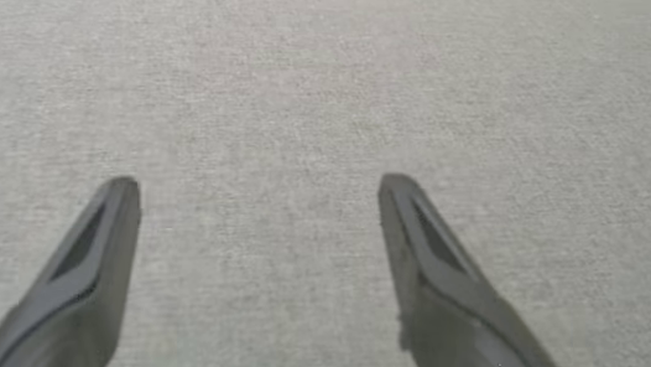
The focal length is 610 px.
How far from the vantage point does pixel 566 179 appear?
0.221 m

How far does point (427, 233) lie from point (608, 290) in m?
0.115

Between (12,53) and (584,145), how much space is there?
9.26 inches

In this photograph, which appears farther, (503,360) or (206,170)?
(206,170)

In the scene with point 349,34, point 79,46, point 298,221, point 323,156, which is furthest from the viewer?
point 349,34

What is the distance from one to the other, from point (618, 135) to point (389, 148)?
9.2cm

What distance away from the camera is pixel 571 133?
0.242 metres

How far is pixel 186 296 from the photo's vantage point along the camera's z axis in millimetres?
166

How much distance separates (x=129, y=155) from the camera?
0.671 feet

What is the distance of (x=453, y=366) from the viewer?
85 millimetres

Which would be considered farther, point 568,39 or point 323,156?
point 568,39

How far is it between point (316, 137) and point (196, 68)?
6.6 centimetres

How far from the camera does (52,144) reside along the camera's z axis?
0.670ft

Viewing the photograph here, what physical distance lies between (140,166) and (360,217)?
2.96 inches

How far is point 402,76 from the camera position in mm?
261

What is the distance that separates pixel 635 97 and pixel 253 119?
0.535 ft

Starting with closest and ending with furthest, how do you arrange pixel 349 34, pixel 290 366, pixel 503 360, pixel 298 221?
pixel 503 360, pixel 290 366, pixel 298 221, pixel 349 34

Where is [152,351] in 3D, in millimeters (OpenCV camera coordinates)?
(-44, 43, 154)

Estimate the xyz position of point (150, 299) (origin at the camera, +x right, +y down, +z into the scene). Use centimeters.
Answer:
(-4.8, 3.2, 16.4)

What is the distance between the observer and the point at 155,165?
0.202 meters

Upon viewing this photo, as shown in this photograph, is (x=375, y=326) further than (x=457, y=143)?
No

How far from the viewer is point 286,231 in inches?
7.37

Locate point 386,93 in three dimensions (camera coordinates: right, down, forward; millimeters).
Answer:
(24, -36, 249)
